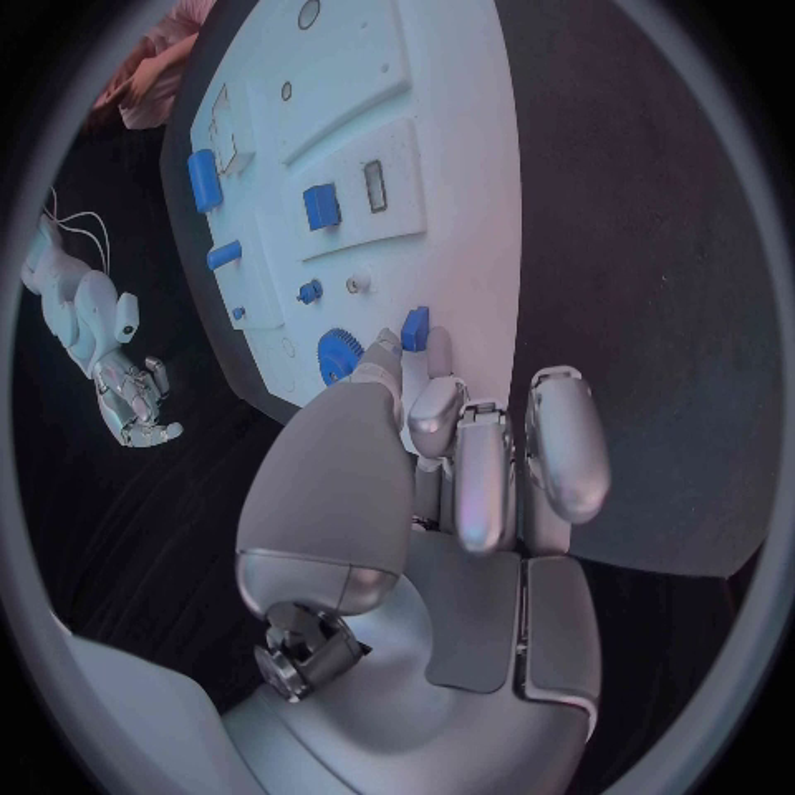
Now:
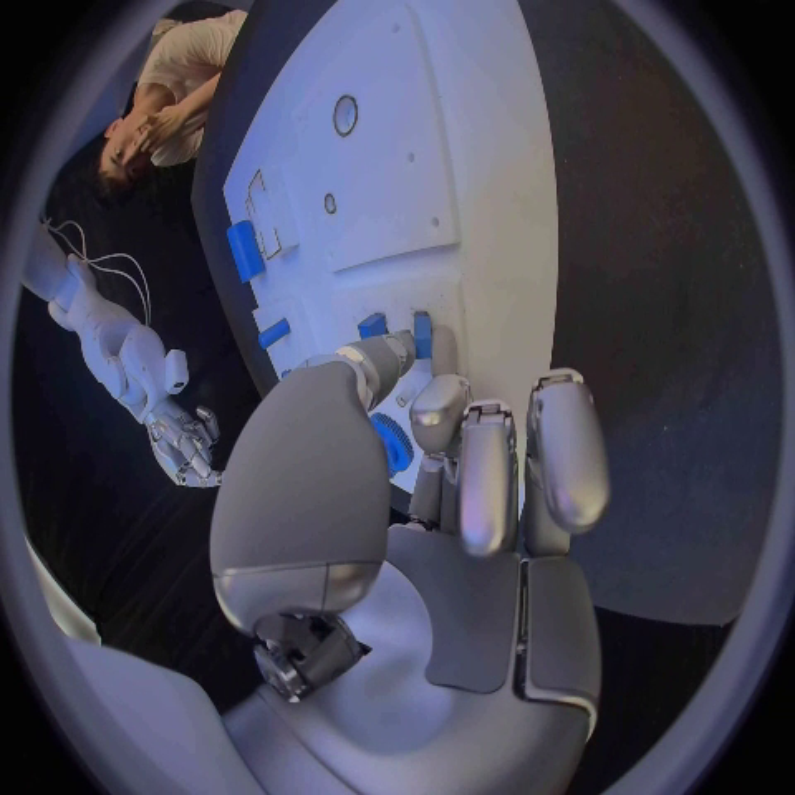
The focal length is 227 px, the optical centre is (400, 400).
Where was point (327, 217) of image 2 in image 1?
[282, 105]
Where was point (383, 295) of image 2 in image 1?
[333, 163]
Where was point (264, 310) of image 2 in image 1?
[218, 242]
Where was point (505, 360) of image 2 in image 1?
[468, 199]
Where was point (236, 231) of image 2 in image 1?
[196, 158]
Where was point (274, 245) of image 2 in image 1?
[230, 154]
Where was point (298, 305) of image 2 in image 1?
[251, 219]
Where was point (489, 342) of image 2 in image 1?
[447, 181]
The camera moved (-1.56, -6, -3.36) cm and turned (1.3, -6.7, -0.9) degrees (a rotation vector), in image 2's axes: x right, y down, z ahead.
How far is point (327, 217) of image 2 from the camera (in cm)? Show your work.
Same point in image 1: (282, 105)
Lens distortion: too large to triangulate
Depth ≈ 14.2 cm
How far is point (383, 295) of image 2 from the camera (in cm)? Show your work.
Same point in image 1: (333, 163)
Lens distortion: too large to triangulate
Depth ≈ 14.8 cm
